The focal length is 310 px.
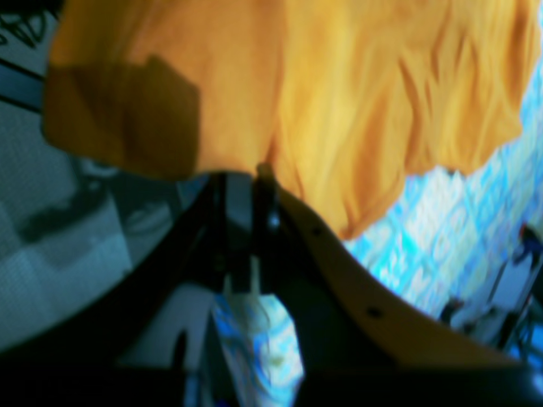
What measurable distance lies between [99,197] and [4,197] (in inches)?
7.99

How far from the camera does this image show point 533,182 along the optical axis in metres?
0.61

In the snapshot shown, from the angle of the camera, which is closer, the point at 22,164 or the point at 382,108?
the point at 382,108

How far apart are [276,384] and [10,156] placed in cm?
75.5

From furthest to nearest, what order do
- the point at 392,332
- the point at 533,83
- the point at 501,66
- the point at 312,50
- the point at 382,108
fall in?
the point at 533,83 > the point at 501,66 > the point at 382,108 > the point at 312,50 > the point at 392,332

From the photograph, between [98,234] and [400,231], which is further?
[98,234]

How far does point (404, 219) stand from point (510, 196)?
0.35 metres

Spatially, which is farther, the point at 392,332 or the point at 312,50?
the point at 312,50

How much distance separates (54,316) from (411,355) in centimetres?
104.2

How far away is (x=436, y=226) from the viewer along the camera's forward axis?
1.160 feet

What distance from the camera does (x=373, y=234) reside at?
0.26m

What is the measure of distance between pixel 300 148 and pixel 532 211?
2.619ft

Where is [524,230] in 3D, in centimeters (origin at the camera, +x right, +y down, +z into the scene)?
(54.8, 5.9, 71.9)

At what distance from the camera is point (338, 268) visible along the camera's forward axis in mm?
72

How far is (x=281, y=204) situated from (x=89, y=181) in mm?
826

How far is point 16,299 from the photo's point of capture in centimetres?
74.2

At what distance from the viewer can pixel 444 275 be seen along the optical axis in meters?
0.45

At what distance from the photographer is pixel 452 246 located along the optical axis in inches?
16.61

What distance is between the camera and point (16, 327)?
0.77m

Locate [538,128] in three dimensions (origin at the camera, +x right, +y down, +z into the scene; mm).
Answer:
(392, -111, 487)

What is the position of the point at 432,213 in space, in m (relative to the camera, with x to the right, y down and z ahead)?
(0.164, 0.010, 0.331)

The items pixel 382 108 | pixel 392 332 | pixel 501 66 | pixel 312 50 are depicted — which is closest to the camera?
pixel 392 332

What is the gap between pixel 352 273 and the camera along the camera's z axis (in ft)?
0.23
